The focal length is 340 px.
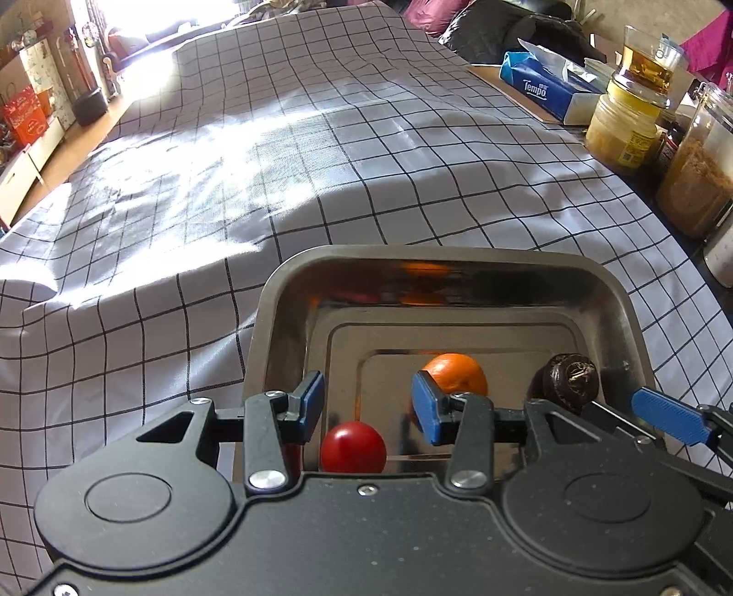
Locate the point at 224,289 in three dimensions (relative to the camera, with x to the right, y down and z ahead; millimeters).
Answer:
(-105, -7, 232)

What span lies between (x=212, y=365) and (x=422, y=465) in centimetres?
14.4

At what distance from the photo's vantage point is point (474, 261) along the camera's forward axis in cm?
21.1

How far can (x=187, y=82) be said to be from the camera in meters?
0.452

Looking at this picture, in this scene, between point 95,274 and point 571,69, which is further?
point 571,69

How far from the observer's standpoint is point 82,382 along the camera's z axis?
0.194m

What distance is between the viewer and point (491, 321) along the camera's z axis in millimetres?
219

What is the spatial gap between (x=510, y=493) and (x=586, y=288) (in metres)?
0.209

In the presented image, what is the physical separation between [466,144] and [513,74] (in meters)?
0.253

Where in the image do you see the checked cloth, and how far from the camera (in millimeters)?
(275, 151), 311 millimeters

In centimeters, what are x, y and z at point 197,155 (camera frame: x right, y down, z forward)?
(-20.2, -16.7, 33.8)

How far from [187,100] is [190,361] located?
0.493 meters

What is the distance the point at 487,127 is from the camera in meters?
0.344

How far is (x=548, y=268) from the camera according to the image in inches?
8.26

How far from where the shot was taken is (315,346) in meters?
0.210

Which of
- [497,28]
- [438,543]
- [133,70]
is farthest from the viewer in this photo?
[133,70]

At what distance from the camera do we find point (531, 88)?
0.401 m

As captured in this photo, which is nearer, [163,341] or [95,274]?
[163,341]
